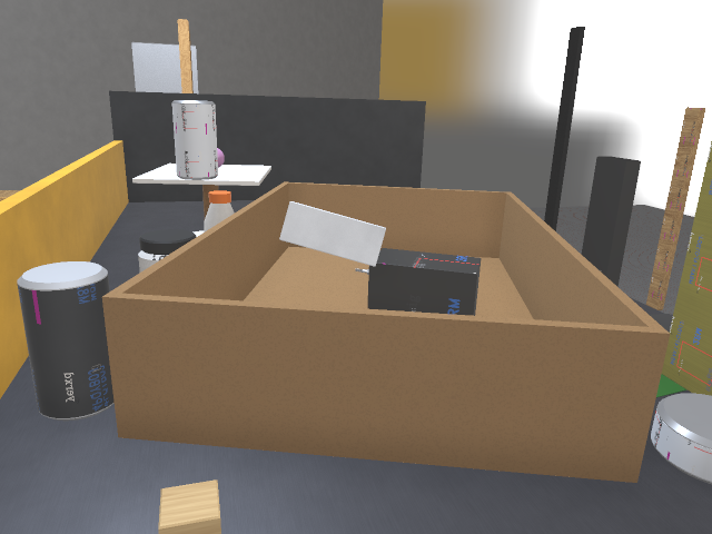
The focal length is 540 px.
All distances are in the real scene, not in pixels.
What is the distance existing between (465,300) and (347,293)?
0.640 ft

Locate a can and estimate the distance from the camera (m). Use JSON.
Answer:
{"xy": [67, 338], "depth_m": 0.427}

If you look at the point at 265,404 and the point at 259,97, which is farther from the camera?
the point at 259,97

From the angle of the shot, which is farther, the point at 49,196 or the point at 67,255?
the point at 67,255

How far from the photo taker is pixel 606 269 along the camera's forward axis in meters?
2.61

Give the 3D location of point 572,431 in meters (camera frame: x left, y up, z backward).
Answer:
(-0.157, -0.119, -0.391)

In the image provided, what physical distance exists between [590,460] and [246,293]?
18.82 inches

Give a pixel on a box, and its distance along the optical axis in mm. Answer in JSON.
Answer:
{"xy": [424, 283], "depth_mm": 633}

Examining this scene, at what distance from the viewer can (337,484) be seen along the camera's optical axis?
387 mm

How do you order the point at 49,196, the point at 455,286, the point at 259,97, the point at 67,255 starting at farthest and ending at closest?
the point at 259,97
the point at 67,255
the point at 49,196
the point at 455,286

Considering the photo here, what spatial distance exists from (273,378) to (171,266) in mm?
161

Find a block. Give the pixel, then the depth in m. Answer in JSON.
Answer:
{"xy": [190, 508], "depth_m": 0.313}

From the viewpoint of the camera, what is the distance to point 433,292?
24.92 inches

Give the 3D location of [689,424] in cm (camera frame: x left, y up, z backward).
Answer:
(-25.4, -12.0, -41.1)

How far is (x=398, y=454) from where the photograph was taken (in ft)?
1.35

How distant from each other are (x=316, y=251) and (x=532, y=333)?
625 mm

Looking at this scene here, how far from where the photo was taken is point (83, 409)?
17.66 inches

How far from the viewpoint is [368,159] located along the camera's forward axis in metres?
1.50

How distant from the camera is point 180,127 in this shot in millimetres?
842

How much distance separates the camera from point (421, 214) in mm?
950
